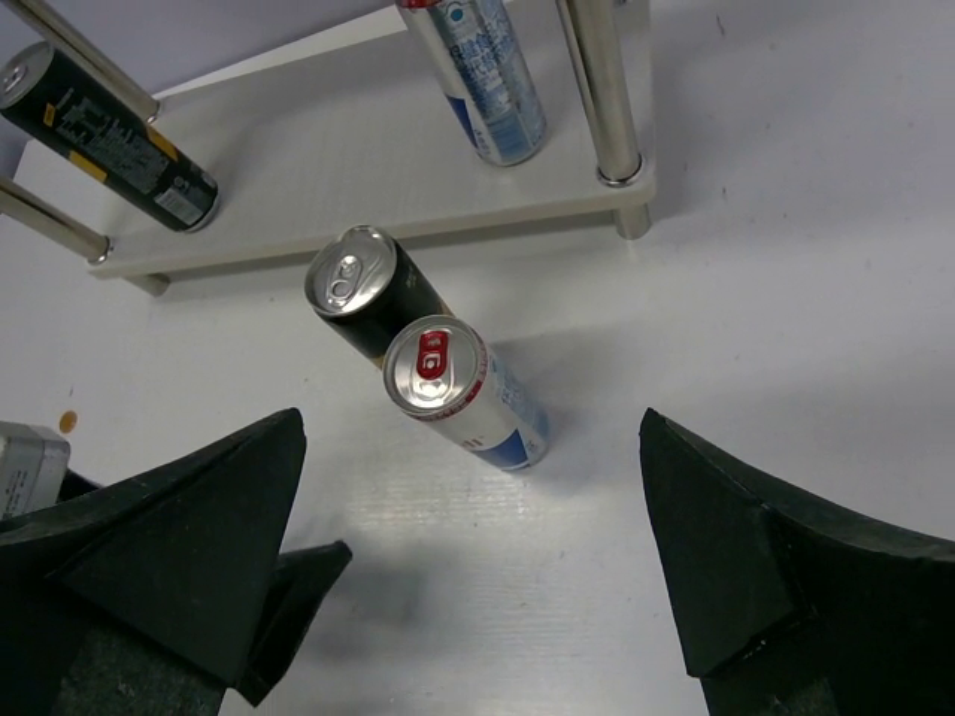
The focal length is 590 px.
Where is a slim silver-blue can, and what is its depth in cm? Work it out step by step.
Position in the image: (469, 38)
Edge pixels: (443, 89), (519, 51)
Size in the image = √((519 - 443)² + (89 - 51)²) = 85 px
Real size ≈ 4.8 cm
Distance from the camera = focal length · real size / size in the image = 590 · 4.8 / 85 = 33.3 cm
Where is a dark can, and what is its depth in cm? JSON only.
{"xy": [51, 97], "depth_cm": 37.0}
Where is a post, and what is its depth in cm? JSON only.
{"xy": [48, 26], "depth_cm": 47.8}
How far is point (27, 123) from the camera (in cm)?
37.4
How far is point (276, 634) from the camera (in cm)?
29.4
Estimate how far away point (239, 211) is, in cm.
47.9
